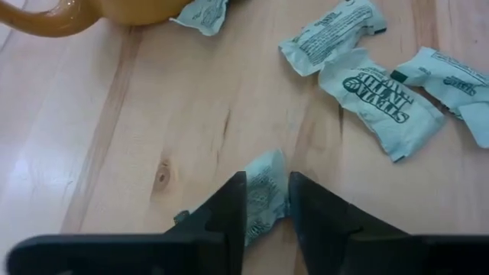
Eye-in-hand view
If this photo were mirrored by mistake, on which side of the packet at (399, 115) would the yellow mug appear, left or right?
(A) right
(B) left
(A)
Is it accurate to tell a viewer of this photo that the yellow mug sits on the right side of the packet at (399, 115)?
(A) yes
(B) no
(B)
